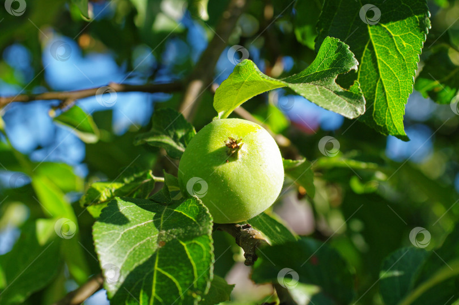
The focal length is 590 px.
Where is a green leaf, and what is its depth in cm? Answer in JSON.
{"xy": [298, 83], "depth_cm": 24.2}
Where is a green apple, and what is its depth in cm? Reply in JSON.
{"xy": [232, 169], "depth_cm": 23.9}
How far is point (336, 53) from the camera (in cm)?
24.7
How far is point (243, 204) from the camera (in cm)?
24.1
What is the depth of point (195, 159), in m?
0.246
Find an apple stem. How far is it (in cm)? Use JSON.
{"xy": [245, 240], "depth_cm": 24.1}
